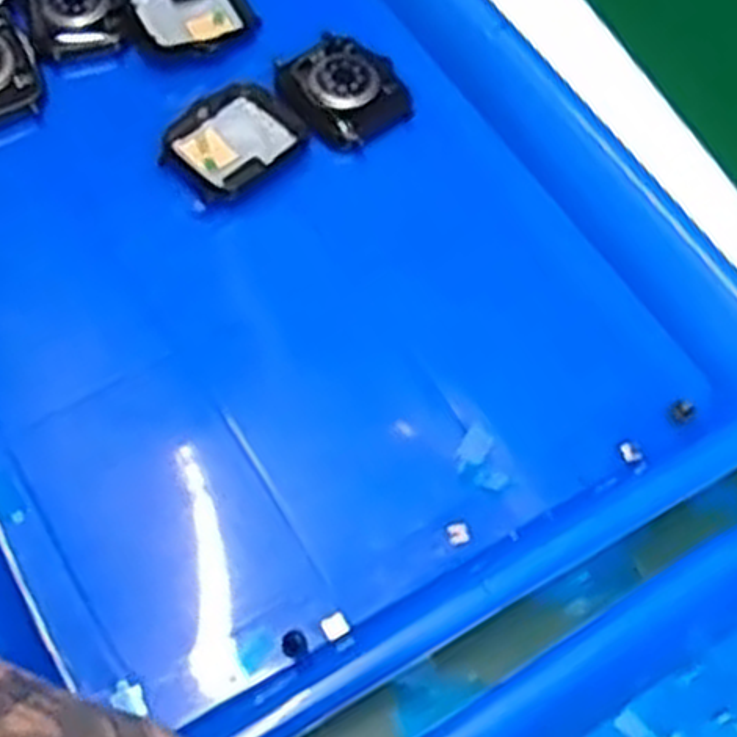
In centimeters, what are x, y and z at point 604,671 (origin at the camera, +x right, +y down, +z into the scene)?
(6.2, 7.9, 33.0)

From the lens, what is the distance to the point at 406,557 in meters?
0.356

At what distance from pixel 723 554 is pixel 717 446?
0.104 ft

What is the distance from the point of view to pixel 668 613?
1.099 feet

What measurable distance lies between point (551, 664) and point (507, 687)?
0.014 metres

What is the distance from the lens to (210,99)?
1.380 feet

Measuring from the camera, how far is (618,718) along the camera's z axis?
13.28 inches

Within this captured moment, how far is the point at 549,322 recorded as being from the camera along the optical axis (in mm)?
405

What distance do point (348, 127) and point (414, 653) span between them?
0.187 meters

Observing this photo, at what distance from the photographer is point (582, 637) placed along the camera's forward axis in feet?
1.078

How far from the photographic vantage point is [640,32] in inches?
44.71

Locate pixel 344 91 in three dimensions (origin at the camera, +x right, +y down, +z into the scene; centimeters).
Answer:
(-0.9, -9.7, 42.6)

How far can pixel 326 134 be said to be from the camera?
423 mm

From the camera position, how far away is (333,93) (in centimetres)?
42.6

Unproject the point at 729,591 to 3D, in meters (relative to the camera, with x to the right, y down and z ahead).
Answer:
(0.097, 0.060, 0.338)
